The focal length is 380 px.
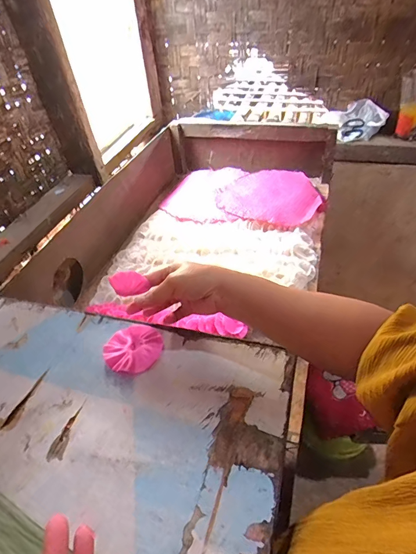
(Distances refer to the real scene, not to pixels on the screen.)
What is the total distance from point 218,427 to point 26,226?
70.9 centimetres

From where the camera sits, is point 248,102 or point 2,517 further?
point 248,102

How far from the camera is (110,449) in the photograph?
39.4 centimetres

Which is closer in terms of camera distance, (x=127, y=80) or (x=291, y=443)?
(x=291, y=443)

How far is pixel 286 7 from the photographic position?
1.11m

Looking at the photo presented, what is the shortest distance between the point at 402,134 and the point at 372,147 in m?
0.09

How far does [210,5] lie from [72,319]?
44.25 inches

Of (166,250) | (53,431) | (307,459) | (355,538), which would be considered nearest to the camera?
(355,538)

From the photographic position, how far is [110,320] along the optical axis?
527mm

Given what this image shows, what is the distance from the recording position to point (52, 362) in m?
0.48

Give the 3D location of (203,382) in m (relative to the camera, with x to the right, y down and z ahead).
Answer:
(-0.005, 0.124, 0.446)

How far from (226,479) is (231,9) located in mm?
1298

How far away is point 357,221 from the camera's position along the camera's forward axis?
1430 mm

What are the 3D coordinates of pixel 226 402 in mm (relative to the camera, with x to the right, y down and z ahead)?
(20, 140, 422)

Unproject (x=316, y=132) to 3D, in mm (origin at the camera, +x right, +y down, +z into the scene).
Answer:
(333, -442, 1156)

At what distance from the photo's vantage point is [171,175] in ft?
4.47

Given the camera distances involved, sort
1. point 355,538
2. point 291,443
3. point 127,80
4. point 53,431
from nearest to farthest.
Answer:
1. point 355,538
2. point 53,431
3. point 291,443
4. point 127,80

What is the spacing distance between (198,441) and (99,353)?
17.6 centimetres

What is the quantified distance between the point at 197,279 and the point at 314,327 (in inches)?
5.48

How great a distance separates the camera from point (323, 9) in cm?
109.2

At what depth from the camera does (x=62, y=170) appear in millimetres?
1052

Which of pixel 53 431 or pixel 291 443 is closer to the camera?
pixel 53 431

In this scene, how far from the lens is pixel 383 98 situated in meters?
1.15
